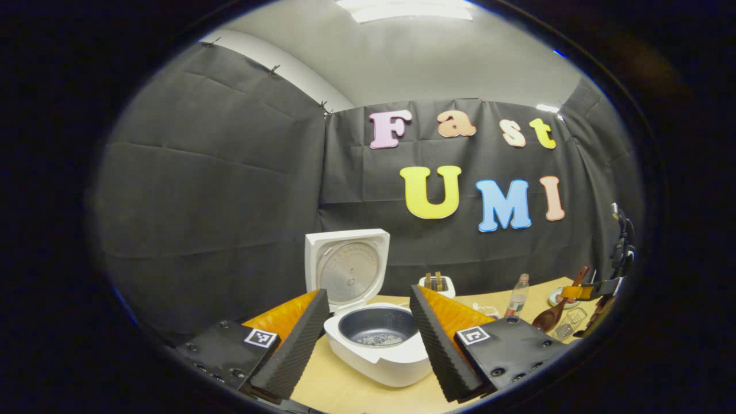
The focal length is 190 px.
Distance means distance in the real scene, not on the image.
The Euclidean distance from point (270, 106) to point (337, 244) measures 101 cm.
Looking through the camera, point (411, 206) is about 102 cm away.
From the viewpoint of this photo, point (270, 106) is 81 cm away.
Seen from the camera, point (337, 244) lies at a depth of 45 cm.
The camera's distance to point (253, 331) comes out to 6 cm.
